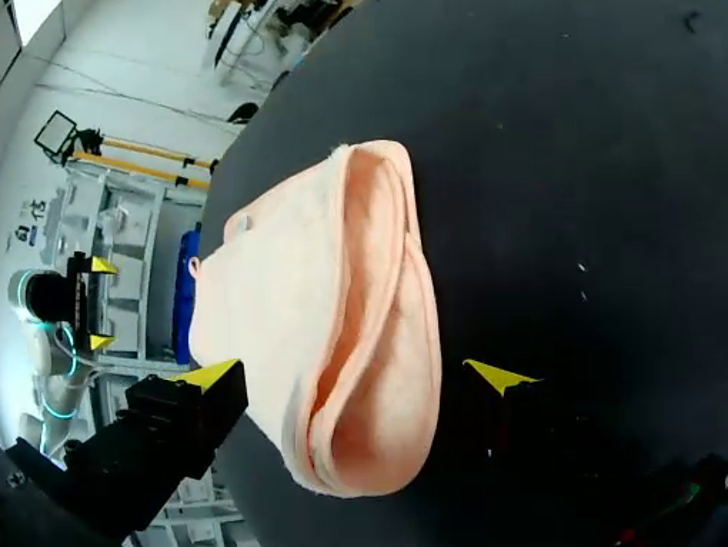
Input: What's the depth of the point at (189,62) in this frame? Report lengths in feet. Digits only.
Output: 5.5
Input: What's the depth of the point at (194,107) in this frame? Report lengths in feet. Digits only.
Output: 6.0
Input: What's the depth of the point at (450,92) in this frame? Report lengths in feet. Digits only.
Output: 0.5
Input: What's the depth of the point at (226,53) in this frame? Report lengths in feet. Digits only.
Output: 5.2
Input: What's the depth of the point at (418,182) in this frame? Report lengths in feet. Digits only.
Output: 0.5
